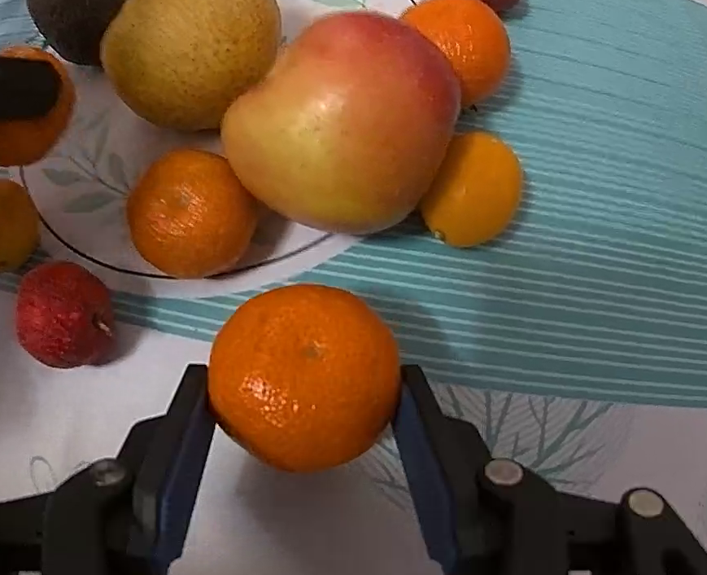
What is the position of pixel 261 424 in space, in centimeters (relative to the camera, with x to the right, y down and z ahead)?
(-1.9, 2.9, 10.2)

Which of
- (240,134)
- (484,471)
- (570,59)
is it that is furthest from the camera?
(570,59)

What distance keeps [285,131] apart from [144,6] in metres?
0.076

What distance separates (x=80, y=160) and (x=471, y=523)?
0.190 metres

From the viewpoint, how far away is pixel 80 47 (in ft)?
0.562

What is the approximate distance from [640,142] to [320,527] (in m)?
0.187

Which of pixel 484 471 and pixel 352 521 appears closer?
pixel 484 471

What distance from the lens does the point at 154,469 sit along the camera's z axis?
0.263 ft

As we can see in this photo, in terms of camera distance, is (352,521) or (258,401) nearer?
(258,401)

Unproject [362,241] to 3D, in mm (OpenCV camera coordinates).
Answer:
(3, -15, 164)

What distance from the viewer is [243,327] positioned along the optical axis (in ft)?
0.361

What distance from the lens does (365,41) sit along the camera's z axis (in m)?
0.114

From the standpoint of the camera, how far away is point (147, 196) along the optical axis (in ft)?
0.445

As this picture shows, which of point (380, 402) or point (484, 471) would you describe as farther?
point (380, 402)

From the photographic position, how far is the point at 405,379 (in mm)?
114

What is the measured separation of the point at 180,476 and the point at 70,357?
71 mm

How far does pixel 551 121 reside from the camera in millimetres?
179

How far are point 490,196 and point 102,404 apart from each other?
139mm

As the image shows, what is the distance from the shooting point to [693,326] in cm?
15.1

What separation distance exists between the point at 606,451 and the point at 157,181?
163 mm

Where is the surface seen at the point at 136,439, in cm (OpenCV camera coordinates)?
(-4.3, 3.1, 9.0)

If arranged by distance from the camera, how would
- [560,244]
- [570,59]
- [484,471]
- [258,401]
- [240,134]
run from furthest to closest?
[570,59]
[560,244]
[240,134]
[258,401]
[484,471]

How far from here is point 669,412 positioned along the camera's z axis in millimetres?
142
